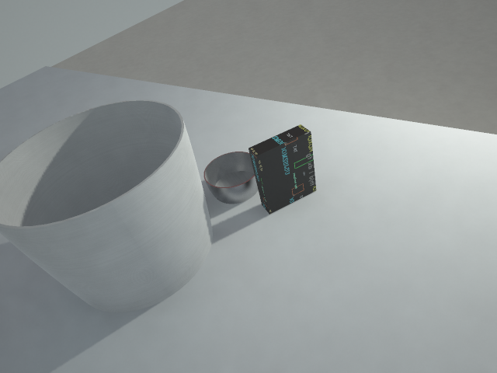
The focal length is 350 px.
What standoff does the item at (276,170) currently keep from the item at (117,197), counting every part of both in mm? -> 73 mm
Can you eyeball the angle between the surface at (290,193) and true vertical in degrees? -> 0 deg
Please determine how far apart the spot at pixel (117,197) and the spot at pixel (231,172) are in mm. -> 306 mm
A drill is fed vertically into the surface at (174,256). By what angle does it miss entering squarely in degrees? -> 85 deg
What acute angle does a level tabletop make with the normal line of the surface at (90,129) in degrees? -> 3 deg
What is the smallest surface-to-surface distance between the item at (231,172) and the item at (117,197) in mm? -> 19 mm
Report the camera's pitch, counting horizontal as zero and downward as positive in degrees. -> 40 deg
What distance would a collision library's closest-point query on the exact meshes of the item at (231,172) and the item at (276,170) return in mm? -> 20 mm
